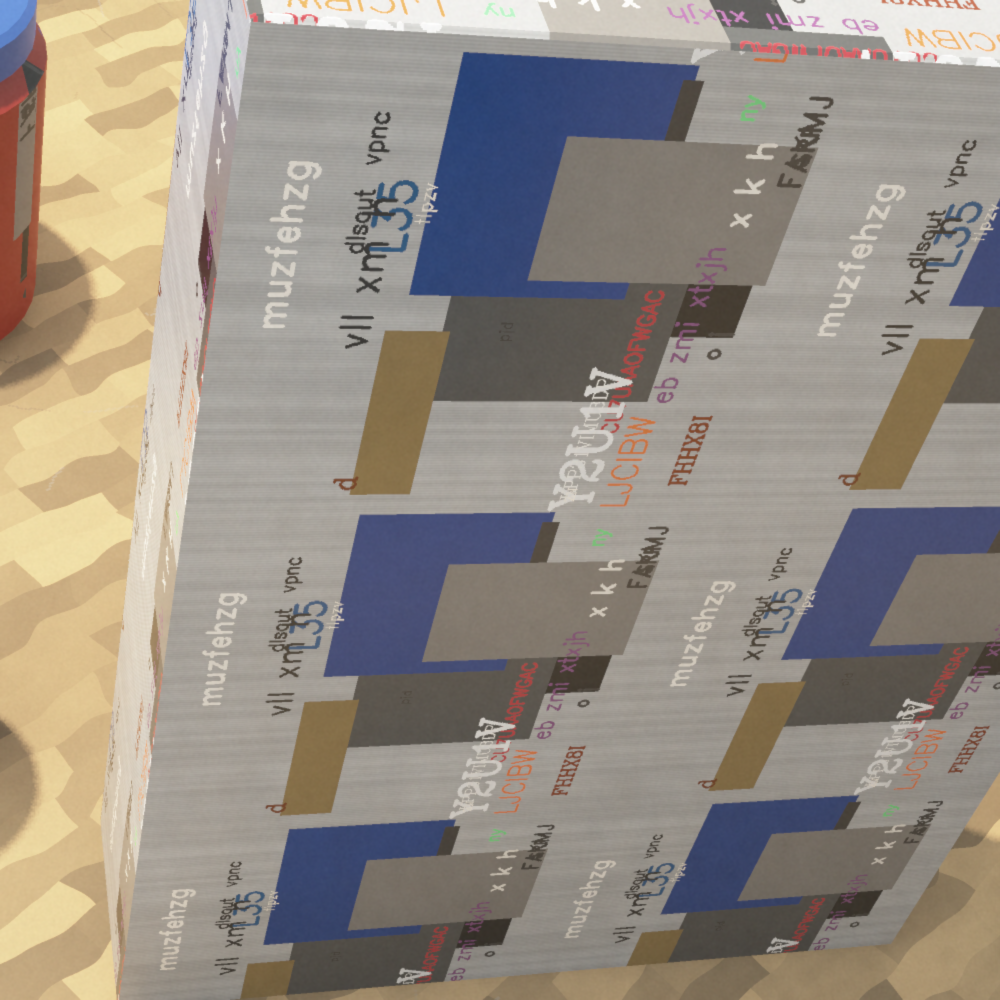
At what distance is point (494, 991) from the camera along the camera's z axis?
0.480m

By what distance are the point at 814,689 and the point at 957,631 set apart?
0.032 metres

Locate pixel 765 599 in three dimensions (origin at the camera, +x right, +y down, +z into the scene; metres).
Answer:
(0.053, 0.020, 0.394)

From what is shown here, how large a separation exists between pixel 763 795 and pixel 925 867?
0.065 metres

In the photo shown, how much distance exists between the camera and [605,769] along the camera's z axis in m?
0.426

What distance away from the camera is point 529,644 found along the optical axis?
38.8 cm

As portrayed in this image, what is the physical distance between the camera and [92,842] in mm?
486

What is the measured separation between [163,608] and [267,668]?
2.3cm

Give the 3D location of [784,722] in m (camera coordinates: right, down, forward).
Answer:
(0.061, 0.048, 0.427)

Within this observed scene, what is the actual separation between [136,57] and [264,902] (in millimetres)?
389

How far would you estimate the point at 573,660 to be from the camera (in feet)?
1.296

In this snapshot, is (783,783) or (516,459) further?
(783,783)

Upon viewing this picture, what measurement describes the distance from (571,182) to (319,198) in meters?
0.039

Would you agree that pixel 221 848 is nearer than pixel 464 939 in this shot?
Yes

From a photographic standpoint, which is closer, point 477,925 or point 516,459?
point 516,459

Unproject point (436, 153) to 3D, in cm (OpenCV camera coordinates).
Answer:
(-0.9, -5.2, 29.6)

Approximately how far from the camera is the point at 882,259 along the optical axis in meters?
0.332

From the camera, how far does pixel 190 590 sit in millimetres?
356

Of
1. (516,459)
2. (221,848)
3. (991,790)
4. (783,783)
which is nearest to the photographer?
(516,459)

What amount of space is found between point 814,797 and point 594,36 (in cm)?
22.2

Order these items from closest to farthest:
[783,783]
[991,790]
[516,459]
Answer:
[516,459], [783,783], [991,790]

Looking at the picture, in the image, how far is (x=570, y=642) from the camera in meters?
0.390

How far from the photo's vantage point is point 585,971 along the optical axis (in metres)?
0.490
